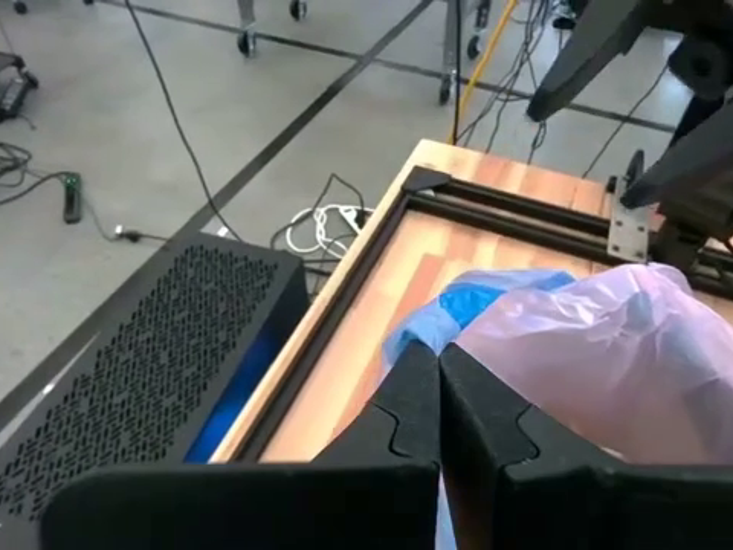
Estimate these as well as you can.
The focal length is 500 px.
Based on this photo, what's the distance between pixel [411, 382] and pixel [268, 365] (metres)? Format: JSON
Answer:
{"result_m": 0.80}
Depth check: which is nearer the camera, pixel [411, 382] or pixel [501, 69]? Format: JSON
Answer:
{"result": "pixel [411, 382]"}
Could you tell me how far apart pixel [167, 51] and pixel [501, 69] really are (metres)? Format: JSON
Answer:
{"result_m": 1.86}
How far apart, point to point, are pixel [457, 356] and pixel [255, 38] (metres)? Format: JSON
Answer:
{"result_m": 3.26}
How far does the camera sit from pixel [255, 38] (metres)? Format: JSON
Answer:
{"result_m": 2.96}
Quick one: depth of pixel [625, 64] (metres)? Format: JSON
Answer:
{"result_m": 2.80}
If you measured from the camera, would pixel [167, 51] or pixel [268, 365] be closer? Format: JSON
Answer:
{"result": "pixel [268, 365]"}
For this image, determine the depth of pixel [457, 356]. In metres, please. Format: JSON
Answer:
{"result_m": 0.09}
